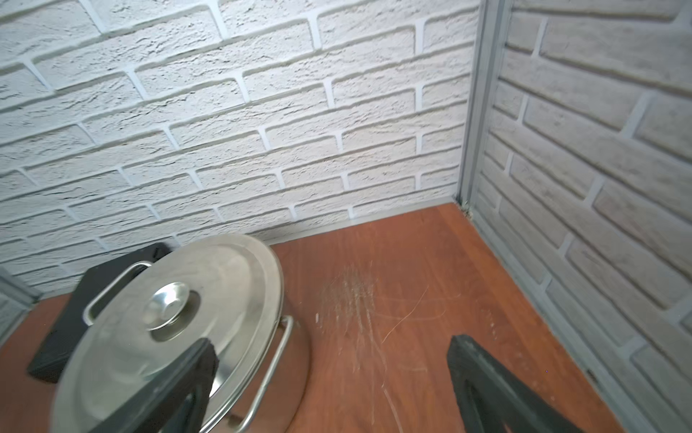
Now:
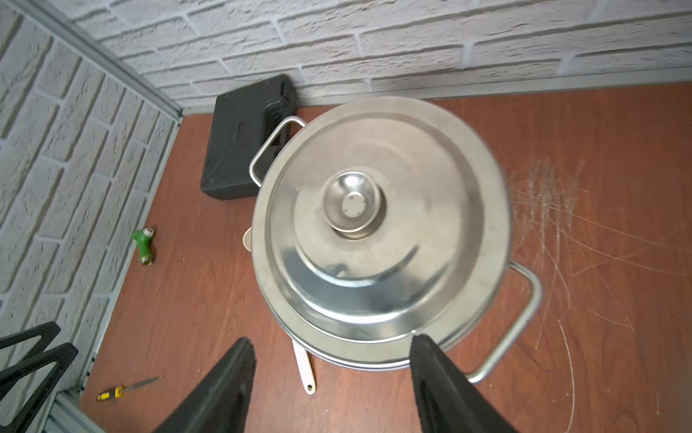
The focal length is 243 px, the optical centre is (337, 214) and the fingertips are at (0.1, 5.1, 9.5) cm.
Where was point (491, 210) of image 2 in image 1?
[269, 287]
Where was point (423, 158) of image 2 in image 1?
[228, 264]
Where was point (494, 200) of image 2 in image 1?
[272, 279]
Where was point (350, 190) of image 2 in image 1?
[171, 298]
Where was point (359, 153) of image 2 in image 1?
[184, 270]
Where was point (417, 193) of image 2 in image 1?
[218, 286]
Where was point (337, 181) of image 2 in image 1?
[160, 293]
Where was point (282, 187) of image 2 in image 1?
[110, 316]
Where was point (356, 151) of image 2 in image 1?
[182, 269]
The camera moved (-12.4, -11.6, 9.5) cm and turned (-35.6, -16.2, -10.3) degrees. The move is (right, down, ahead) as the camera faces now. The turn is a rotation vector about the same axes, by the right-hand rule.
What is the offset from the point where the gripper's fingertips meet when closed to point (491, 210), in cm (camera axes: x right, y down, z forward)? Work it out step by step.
Match in image 1: (269, 287)
Lens distortion: small
Without the rotation = (269, 287) rotated by (35.6, 16.2, 10.3) degrees = (343, 124)
Parallax in x = 343 - 491 = -148 px
Pixels from centre = 343 - 337 = 6 px
Depth = (focal length × move right - pixels from centre × move ahead) / parallax = (243 × (-12.4) - 6 × 9.5) / (-148) = (-3013.2 - 57) / (-148) = -3070.2 / (-148) = 20.7 cm
Right of the camera = (x - centre x) × depth / focal length = (491 - 337) × 20.7 / 243 = 13.1 cm
Down from the camera = (y - centre y) × depth / focal length = (210 - 214) × 20.7 / 243 = -0.3 cm
Offset = (right, down, depth) - fingertips = (13.1, -0.3, 20.7) - (0.1, 5.1, 9.5) = (13.0, -5.4, 11.2) cm
Between the fingers? no
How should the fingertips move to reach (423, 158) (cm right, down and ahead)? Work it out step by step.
Match in image 1: (228, 264)
Lens distortion: small
Without the rotation = (228, 264) rotated by (35.6, 16.2, 10.3) degrees = (306, 93)
Parallax in x = 306 - 423 = -117 px
Pixels from centre = 306 - 337 = -31 px
Depth = (focal length × move right - pixels from centre × move ahead) / parallax = (243 × (-12.4) - (-31) × 9.5) / (-117) = (-3013.2 - (-294.5)) / (-117) = -2718.7 / (-117) = 23.2 cm
Right of the camera ≈ 8.2 cm
Down from the camera ≈ -5.0 cm
Offset = (right, down, depth) - fingertips = (8.2, -5.0, 23.2) - (0.1, 5.1, 9.5) = (8.1, -10.1, 13.7) cm
Between the fingers? no
